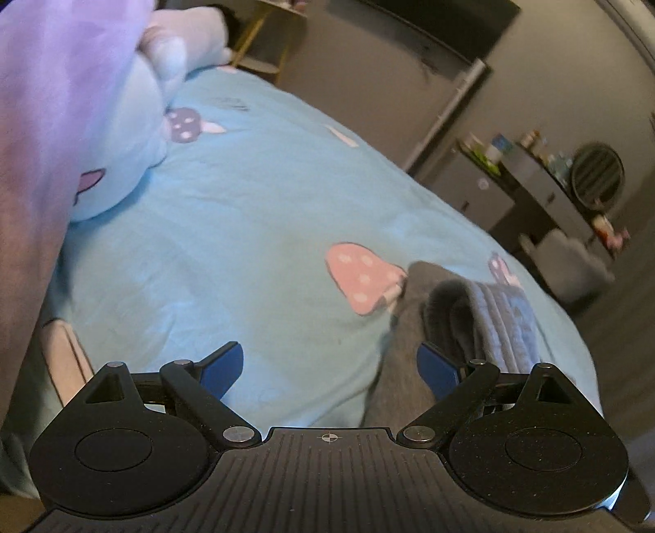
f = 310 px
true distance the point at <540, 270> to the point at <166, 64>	63.0 in
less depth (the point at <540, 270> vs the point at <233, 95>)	The point at <233, 95>
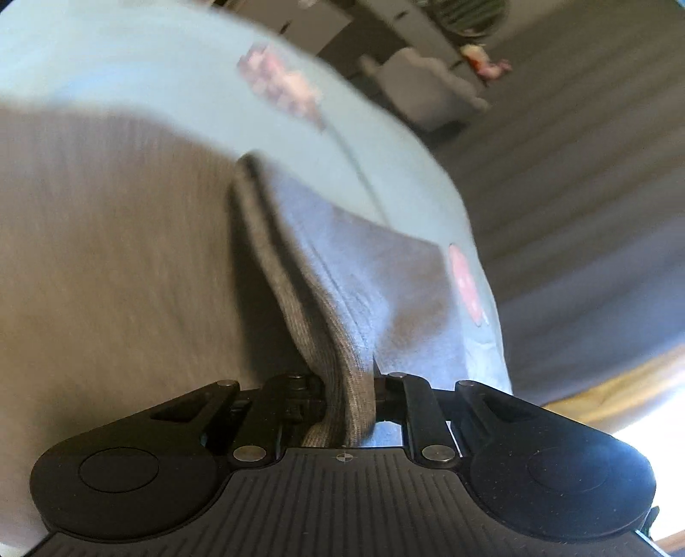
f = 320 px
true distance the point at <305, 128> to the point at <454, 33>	66.2 in
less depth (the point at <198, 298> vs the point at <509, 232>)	The point at <198, 298>
